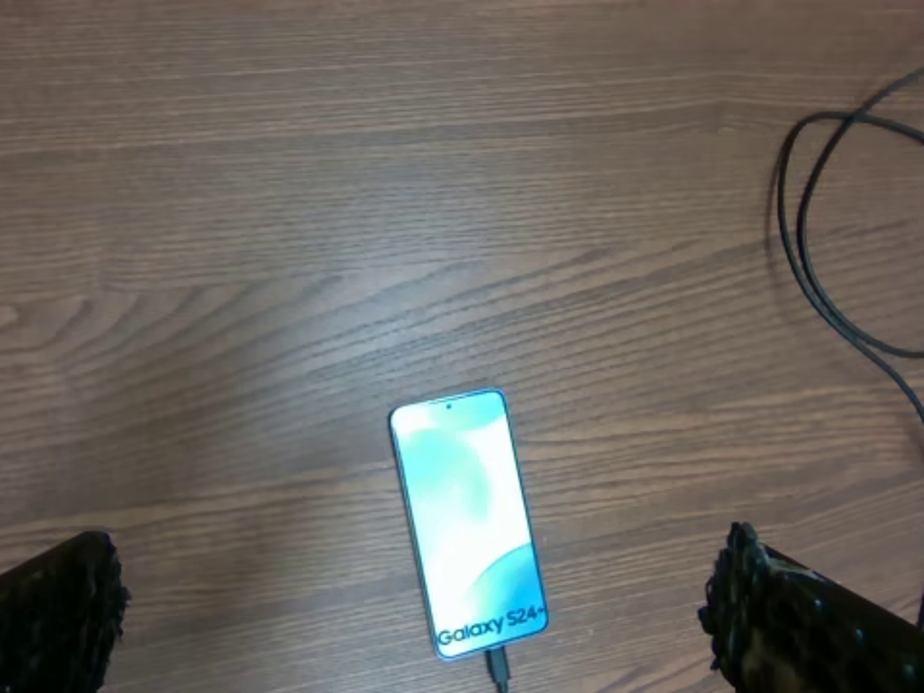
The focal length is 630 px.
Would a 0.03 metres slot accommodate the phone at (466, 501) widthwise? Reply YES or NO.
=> NO
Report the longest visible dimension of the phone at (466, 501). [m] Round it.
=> 0.16
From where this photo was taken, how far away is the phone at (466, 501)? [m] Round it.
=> 0.39
